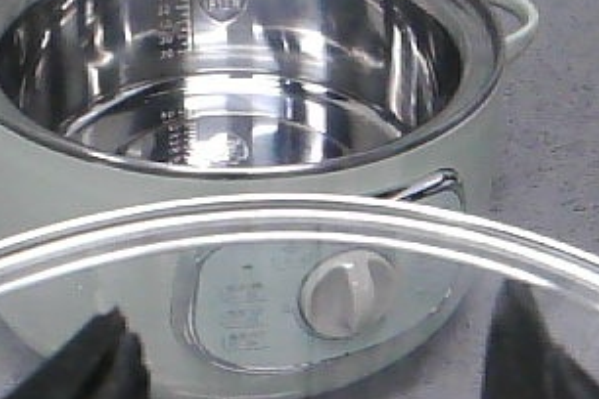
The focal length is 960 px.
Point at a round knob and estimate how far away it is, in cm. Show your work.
Location: (347, 288)
Edge pixels: (303, 315), (394, 270)
Span in the image = √((394 - 303)² + (315 - 270)²) = 102 px
Physical span ≈ 3.9 cm
Depth = focal length · physical span / span in the image = 960 · 3.9 / 102 = 36.7 cm
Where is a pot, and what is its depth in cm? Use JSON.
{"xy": [139, 63], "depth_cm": 51.3}
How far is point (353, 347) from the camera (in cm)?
38.1
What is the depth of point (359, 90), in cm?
51.2
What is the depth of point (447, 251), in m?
0.196
